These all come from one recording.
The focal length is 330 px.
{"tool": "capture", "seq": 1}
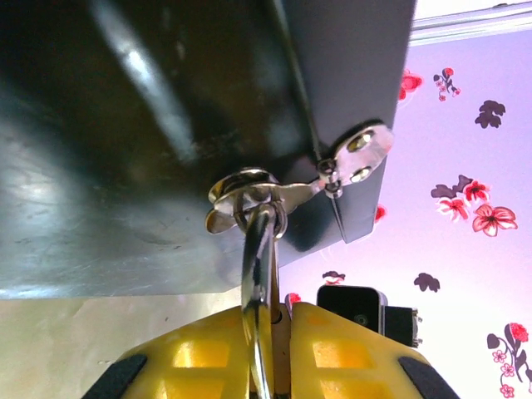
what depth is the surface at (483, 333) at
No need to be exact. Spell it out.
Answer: Fifty-five centimetres.
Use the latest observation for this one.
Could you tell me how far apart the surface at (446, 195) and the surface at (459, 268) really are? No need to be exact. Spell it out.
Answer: Thirteen centimetres.
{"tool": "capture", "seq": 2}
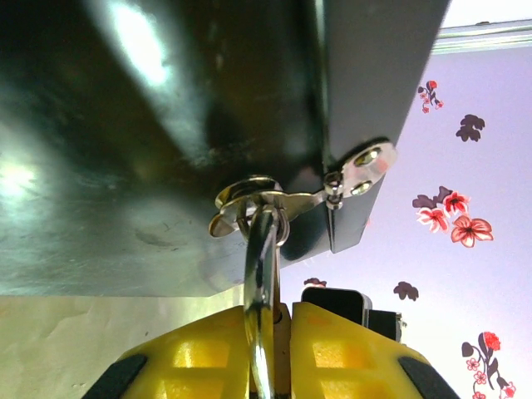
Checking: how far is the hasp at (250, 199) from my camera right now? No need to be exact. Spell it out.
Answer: Eight centimetres.
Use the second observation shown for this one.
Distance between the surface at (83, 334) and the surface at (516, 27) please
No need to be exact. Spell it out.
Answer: Eighty-three centimetres.
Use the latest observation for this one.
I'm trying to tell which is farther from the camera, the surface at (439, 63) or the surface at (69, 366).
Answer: The surface at (439, 63).
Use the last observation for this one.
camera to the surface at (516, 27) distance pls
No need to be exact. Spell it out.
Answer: Sixty-two centimetres.
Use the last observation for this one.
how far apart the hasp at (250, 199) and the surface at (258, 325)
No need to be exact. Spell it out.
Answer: Three centimetres.
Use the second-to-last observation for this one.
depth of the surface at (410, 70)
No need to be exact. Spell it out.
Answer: Sixty-six centimetres.
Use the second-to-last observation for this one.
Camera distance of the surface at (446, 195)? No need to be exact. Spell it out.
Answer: Sixty centimetres.
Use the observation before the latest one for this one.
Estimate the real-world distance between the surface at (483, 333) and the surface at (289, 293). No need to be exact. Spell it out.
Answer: Thirty-four centimetres.
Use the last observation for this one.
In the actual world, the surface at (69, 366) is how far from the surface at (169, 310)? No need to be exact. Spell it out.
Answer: Ten centimetres.
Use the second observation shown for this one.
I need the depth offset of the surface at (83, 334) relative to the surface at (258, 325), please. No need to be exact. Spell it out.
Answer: Twelve centimetres.
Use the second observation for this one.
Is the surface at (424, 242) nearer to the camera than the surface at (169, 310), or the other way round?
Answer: The surface at (169, 310).
